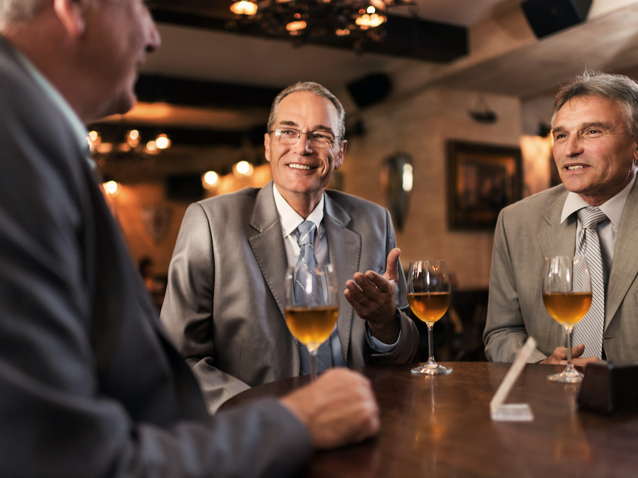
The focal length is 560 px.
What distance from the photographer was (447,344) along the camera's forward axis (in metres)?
5.08

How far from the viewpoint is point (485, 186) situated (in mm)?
6766

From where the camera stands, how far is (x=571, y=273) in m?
1.23

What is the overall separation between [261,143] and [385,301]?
854 cm

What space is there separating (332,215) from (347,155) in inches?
246

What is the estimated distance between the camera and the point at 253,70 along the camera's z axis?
7.21m

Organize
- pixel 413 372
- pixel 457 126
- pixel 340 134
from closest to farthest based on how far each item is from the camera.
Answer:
1. pixel 413 372
2. pixel 340 134
3. pixel 457 126

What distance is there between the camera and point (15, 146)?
2.03ft

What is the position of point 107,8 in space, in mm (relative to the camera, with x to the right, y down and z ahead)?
(-305, -334, 812)

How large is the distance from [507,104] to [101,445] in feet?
23.3

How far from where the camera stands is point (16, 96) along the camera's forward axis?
2.10 ft

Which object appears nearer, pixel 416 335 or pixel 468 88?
pixel 416 335

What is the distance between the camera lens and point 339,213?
2.06 meters

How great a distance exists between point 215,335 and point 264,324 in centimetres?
17

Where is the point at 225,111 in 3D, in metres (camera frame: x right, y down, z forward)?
(-1.49, -2.04, 8.94)

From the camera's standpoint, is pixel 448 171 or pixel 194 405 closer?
pixel 194 405

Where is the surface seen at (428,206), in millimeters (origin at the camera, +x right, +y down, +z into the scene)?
(1334, -393, 6735)

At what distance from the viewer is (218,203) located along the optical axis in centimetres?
187

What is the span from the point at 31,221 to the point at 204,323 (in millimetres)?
1148

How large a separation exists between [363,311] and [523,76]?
5456 millimetres

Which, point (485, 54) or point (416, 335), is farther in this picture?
point (485, 54)

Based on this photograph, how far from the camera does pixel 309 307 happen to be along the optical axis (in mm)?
1047

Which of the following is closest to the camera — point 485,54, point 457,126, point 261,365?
point 261,365
